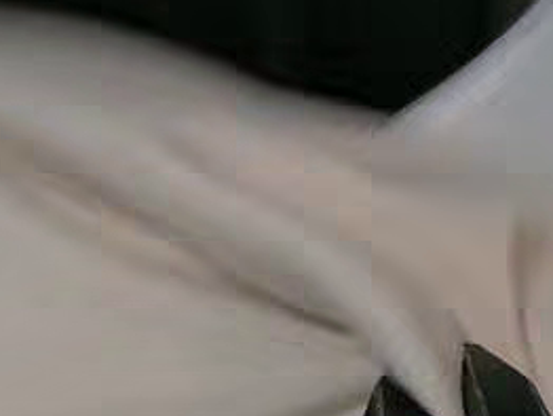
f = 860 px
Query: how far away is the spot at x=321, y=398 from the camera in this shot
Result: The distance between the camera and the spot at x=321, y=398 comes out to 11 centimeters.
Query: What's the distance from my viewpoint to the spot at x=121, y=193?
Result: Relative to the camera, the spot at x=121, y=193 sits at a depth of 14 centimeters.
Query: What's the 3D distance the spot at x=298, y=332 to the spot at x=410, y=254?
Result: The spot at x=298, y=332 and the spot at x=410, y=254 are 2 centimeters apart.
